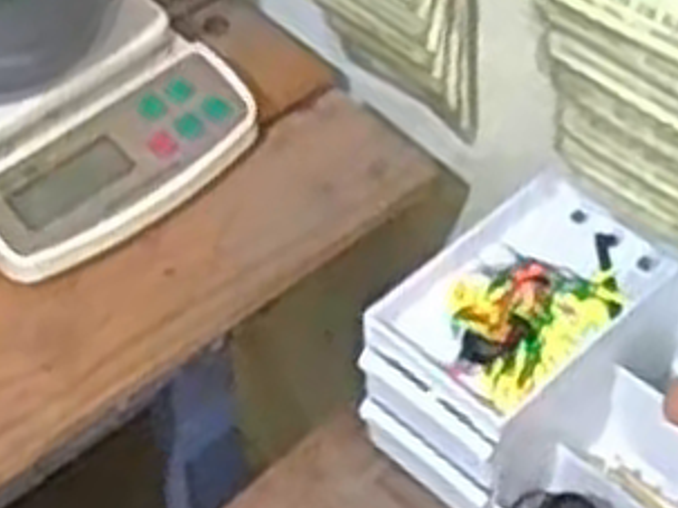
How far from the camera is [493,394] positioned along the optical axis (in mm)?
785

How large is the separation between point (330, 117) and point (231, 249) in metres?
0.102

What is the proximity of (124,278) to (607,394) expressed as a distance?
0.808 ft

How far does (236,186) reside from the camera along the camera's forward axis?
0.875m

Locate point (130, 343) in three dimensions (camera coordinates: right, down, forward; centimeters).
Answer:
(-10.0, 4.3, 81.4)

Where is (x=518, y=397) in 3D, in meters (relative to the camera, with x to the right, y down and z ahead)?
(0.083, 0.066, 0.778)

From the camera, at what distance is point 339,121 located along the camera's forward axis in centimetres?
90.9

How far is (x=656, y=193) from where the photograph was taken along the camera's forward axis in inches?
30.05

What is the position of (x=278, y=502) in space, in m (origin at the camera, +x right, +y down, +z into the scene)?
(-0.030, 0.124, 0.848)

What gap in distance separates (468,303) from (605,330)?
6.7 centimetres

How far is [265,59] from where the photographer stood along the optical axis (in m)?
0.946

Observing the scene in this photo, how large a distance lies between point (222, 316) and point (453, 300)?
0.376 ft

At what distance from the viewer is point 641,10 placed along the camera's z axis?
0.665m

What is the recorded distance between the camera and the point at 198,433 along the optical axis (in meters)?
0.945

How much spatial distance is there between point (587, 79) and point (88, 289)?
0.266 m

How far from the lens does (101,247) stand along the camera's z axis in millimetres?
836

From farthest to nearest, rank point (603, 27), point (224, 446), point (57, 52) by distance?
point (224, 446) → point (57, 52) → point (603, 27)

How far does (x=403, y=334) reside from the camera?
80.5cm

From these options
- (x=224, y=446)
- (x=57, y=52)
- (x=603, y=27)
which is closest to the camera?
(x=603, y=27)

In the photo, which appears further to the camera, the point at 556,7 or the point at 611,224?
the point at 611,224

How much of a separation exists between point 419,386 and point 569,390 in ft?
0.242
